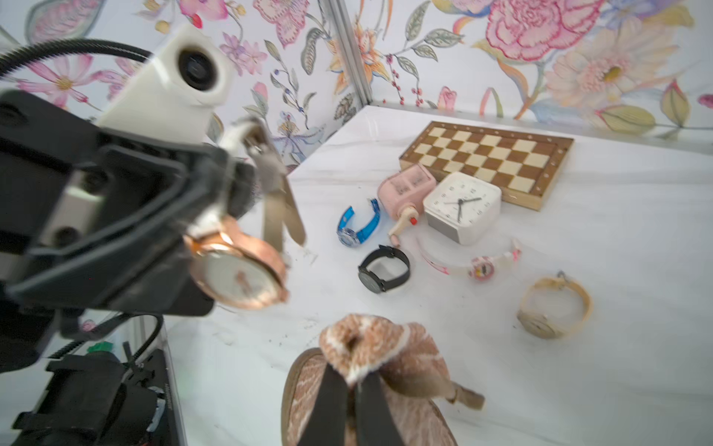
Input: The length of the beige watch at (533, 321) is what?
a) 0.14 m
b) 0.08 m
c) 0.04 m
Output: b
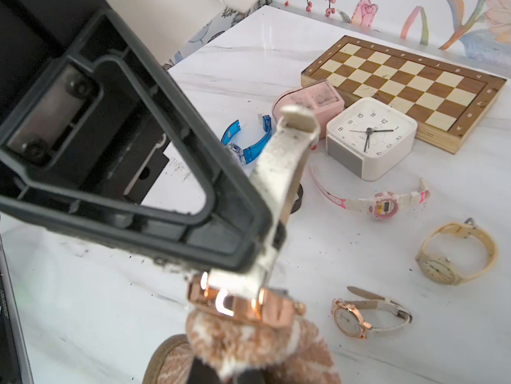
Input: The length of the watch at (437, 267) is what?
a) 0.08 m
b) 0.17 m
Output: a
